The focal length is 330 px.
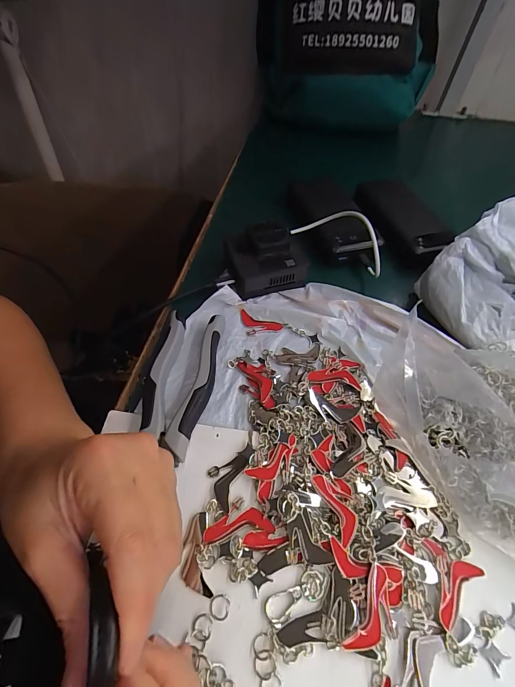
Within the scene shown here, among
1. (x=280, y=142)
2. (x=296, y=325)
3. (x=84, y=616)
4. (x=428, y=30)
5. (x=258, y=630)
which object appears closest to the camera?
(x=84, y=616)

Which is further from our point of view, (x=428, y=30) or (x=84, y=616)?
(x=428, y=30)

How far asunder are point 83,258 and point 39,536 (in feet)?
4.649

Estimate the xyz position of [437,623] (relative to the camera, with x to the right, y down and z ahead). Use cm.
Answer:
(10.7, 16.6, 19.6)

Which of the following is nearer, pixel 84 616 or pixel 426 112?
pixel 84 616

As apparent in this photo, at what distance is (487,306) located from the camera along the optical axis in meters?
0.300

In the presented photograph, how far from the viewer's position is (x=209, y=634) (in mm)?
191

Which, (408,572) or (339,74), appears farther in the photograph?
(339,74)

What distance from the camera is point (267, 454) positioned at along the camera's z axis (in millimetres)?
250

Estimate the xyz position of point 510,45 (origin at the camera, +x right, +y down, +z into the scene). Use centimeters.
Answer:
(46.7, -55.1, 61.2)

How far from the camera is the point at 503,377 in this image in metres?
0.266

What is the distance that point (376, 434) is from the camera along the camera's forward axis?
264 mm

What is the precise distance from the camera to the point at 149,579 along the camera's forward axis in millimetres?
129

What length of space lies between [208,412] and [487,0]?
0.773 meters

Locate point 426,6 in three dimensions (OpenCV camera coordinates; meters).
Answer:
(0.247, -0.492, 0.482)

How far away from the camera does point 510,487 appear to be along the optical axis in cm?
23.3

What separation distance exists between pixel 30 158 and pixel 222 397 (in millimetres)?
1174

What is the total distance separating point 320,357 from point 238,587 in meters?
0.188

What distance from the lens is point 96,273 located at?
1378 millimetres

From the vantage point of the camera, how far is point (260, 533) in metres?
0.221

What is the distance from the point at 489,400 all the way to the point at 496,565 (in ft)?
0.371

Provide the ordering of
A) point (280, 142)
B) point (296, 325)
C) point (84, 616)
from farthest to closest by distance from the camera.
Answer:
1. point (280, 142)
2. point (296, 325)
3. point (84, 616)

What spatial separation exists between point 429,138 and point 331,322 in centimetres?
61.9
